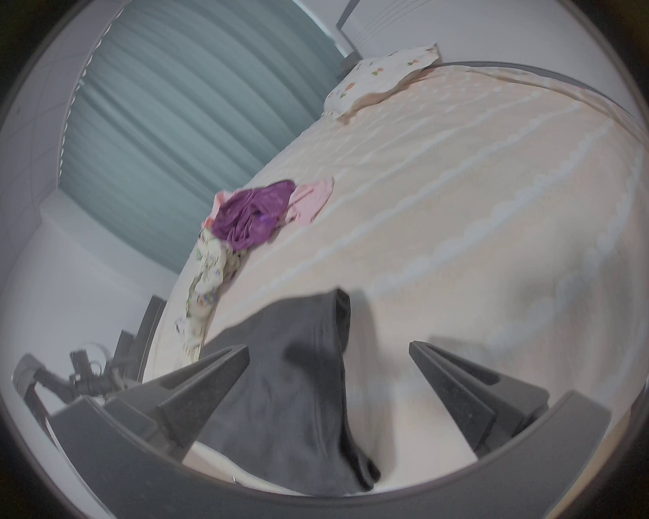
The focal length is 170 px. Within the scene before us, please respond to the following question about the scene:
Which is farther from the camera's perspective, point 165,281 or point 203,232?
point 165,281

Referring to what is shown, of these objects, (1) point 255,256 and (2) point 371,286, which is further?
(1) point 255,256

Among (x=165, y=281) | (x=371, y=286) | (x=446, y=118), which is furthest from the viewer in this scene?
(x=165, y=281)

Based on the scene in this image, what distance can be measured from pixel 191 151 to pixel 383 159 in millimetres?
1788

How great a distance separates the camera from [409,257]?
140 millimetres

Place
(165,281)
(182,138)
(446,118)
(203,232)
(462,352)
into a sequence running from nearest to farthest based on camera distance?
(462,352)
(446,118)
(203,232)
(182,138)
(165,281)

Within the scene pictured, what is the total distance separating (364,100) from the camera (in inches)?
16.95

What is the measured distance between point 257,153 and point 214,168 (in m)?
0.443

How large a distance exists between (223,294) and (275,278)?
189mm

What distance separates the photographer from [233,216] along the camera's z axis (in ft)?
1.188

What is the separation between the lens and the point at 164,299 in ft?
6.354

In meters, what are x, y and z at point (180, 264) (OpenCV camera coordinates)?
(-2.096, 0.061, 2.115)

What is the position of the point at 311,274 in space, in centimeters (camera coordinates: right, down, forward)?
(-1.5, 1.7, 20.7)

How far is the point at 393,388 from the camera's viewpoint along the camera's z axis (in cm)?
9.5

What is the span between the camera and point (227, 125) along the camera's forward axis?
1.107 metres

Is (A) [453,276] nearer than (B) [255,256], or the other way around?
(A) [453,276]

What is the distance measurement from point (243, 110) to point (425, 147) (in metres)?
1.550

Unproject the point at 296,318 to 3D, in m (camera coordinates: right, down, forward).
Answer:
(-0.023, 0.049, 0.142)

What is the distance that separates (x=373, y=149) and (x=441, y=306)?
11.38 inches

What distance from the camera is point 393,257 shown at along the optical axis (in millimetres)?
150

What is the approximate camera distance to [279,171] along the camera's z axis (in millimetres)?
636

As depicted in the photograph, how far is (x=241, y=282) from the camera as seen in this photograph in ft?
1.061

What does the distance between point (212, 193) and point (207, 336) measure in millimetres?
1705
